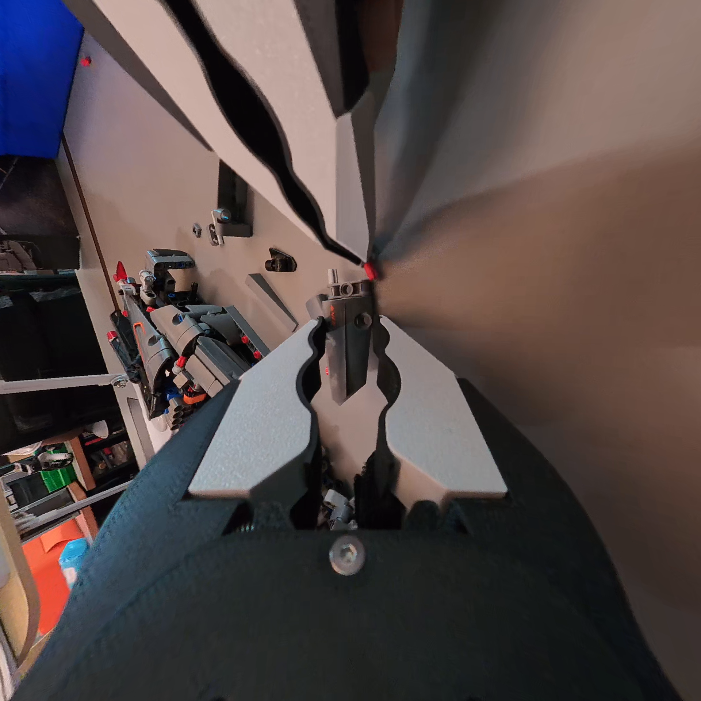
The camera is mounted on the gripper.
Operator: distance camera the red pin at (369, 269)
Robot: 5.7 in
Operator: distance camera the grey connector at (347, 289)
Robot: 5.9 in
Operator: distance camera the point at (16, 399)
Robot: 29.6 in
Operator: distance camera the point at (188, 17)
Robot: 2.8 in
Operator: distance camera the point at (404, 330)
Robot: 5.7 in
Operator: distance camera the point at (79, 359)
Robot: 34.2 in
